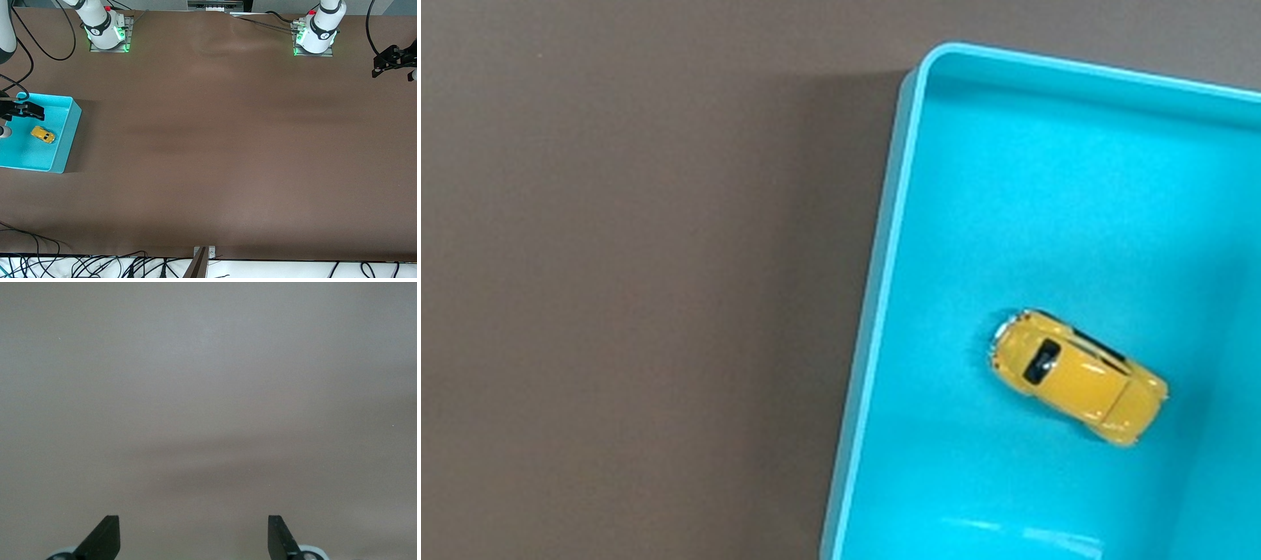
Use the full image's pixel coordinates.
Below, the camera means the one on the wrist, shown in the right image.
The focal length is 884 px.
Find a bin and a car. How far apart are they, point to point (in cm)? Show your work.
Bin: pixel (1255, 496), depth ≈ 46.9 cm
Car: pixel (1078, 374), depth ≈ 48.4 cm
Difference across the image ≈ 11.2 cm
Depth difference = 48.4 − 46.9 = 1.5 cm
Distance = √(difference across the image² + depth difference²) = √(11.2² + 1.5²) = 11.3 cm
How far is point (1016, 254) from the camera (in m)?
0.502
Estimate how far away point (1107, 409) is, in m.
0.488
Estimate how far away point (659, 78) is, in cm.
47.0
